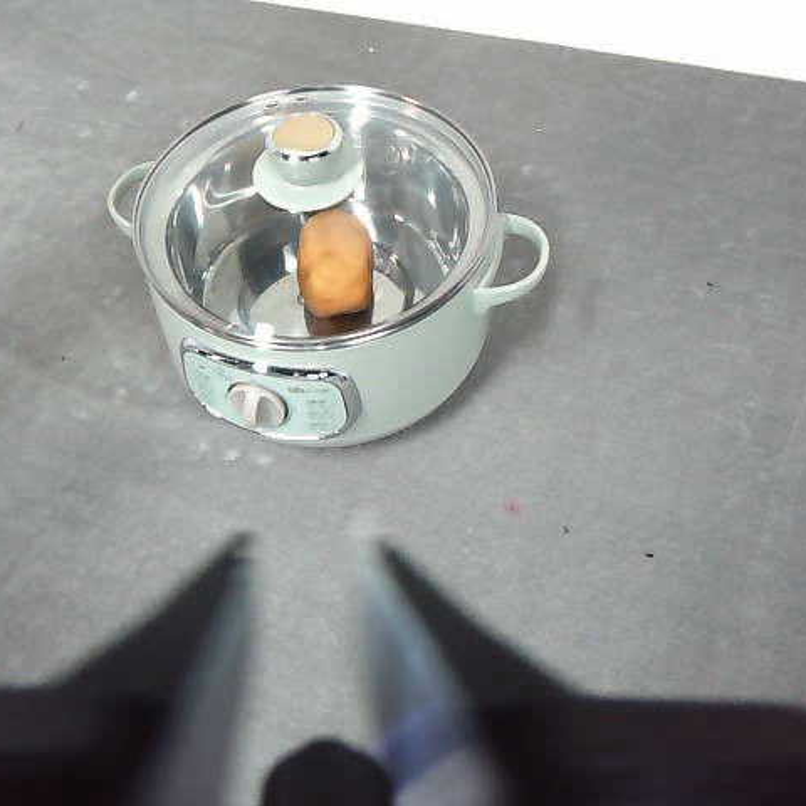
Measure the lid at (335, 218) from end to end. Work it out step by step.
Physical span ≈ 23.9 cm
Endpoints: (135, 218), (494, 218)
Apparent span = 494 - 135 = 359 px
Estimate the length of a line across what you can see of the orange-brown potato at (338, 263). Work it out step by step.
Physical span ≈ 5.2 cm
Endpoints: (298, 263), (371, 263)
Apparent span = 371 - 298 = 73 px
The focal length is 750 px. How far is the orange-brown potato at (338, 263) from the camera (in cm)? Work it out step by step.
Depth = focal length × physical span / apparent span = 750 × 5.2 / 73 = 53.4 cm
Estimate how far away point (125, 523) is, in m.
0.537
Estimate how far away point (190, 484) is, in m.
0.549
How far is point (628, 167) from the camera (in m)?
0.673
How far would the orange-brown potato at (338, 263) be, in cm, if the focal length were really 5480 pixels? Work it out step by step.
Depth = focal length × physical span / apparent span = 5480 × 5.2 / 73 = 390.4 cm
